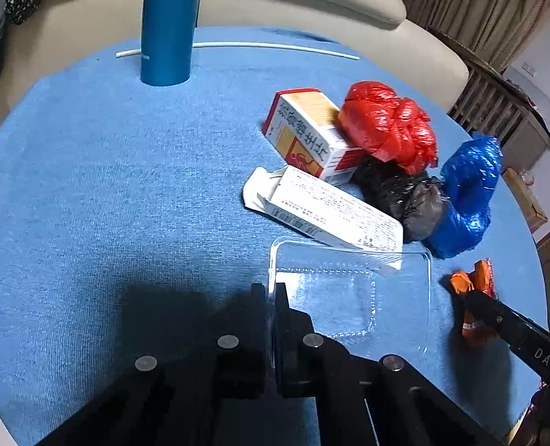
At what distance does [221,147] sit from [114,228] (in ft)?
0.37

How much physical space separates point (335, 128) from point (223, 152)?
0.09 metres

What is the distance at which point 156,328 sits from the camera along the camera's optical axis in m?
0.12

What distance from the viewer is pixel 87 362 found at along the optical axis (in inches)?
3.63

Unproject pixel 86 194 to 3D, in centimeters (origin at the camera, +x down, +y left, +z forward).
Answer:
(-2.1, 13.3, 14.8)

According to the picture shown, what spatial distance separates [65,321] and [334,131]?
8.41 inches

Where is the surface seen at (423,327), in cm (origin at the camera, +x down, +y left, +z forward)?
(7.3, -10.4, 15.0)

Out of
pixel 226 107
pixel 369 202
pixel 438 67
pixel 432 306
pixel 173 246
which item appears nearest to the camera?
pixel 173 246

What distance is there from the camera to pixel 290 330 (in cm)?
9.0

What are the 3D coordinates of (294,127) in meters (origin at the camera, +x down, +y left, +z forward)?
(-0.076, -0.016, 0.198)

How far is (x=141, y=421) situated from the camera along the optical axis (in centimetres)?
4.3

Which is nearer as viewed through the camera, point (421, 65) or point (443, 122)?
point (443, 122)

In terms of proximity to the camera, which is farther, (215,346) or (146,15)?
(146,15)

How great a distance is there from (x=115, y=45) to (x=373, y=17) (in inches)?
24.51

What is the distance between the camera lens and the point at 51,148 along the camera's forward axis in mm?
161

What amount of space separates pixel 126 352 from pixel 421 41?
3.016 feet

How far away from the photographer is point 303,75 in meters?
0.36

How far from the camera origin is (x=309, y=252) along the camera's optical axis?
0.14 meters

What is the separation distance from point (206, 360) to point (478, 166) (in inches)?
8.35

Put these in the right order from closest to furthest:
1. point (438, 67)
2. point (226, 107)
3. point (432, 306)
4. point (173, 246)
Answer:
point (173, 246) < point (432, 306) < point (226, 107) < point (438, 67)

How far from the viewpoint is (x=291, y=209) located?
0.16 m

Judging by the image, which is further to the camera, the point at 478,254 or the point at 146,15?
the point at 478,254

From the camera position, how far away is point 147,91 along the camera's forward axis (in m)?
0.24
